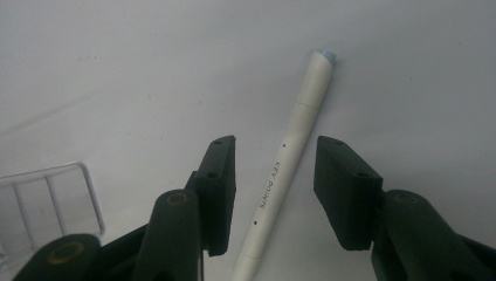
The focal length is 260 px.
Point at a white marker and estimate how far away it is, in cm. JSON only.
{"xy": [319, 73], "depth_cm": 12.4}
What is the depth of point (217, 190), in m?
0.070
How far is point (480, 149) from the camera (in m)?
0.116
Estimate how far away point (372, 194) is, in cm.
6.8
